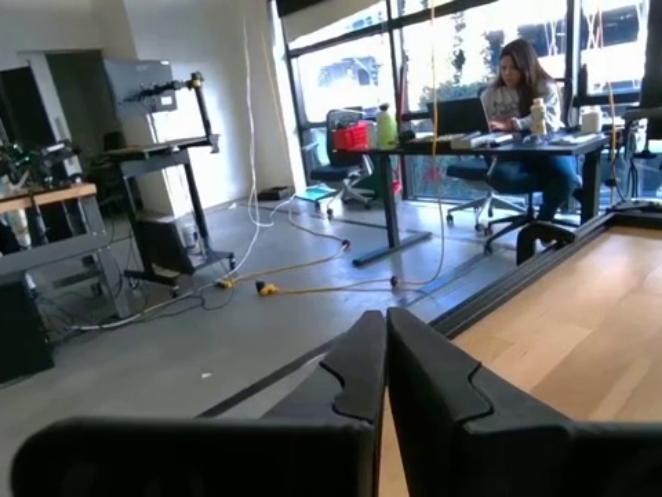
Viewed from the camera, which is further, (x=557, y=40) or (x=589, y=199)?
(x=557, y=40)

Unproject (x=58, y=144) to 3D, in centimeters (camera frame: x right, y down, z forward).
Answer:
(-157.1, -60.0, 258.1)

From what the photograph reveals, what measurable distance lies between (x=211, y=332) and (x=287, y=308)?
1.410 ft

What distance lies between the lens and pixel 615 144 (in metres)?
2.01

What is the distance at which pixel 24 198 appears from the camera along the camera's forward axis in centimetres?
214.2

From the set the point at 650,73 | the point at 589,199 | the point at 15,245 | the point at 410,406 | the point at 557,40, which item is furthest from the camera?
the point at 557,40

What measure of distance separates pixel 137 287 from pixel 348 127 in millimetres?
1826

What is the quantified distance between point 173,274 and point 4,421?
1.22m

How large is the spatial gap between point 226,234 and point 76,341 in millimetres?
1830

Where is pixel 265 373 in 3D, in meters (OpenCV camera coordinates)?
(-0.287, 0.548, 1.953)

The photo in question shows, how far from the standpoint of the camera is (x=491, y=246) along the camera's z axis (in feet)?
9.59

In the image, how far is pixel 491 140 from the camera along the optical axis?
212.0cm

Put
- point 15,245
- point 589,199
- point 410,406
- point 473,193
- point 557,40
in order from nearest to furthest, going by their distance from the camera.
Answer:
point 410,406 → point 589,199 → point 15,245 → point 557,40 → point 473,193

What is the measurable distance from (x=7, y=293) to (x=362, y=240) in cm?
221.7

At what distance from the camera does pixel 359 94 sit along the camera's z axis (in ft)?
13.95

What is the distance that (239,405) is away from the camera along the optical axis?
69.43 inches

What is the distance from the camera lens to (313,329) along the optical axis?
225.1 cm

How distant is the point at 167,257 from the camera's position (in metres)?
2.77

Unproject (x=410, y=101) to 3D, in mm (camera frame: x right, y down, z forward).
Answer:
(683, -1264, 3842)

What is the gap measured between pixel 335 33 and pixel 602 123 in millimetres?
2853

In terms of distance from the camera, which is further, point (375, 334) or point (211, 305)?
point (211, 305)

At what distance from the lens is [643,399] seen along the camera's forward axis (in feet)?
1.14

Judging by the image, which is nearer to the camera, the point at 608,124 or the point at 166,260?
the point at 608,124
